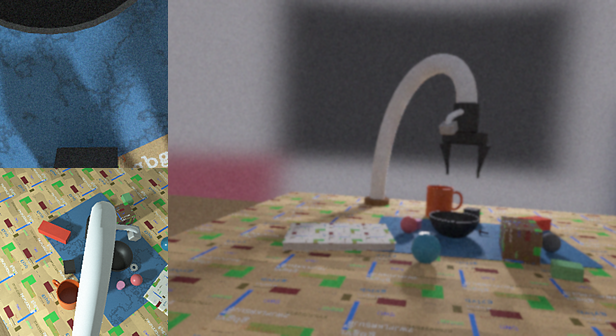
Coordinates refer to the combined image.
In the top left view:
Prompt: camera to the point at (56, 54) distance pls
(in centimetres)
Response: 26.9 cm.

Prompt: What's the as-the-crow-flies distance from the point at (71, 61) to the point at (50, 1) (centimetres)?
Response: 4.9 cm.

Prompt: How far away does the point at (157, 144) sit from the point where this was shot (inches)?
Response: 11.6 in.

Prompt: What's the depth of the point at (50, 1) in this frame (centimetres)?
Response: 23.1 cm.

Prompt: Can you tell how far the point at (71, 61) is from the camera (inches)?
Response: 10.7 in.

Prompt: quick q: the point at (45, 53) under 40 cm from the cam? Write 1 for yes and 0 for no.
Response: 1

